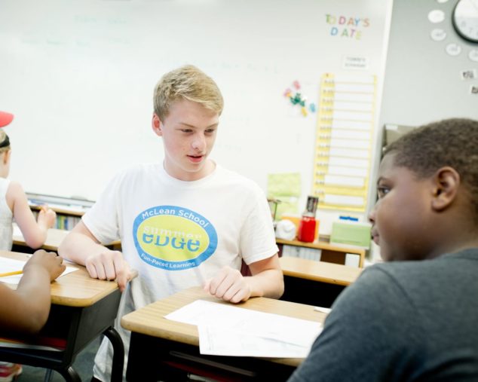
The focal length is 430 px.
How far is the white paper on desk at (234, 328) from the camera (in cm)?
90.2
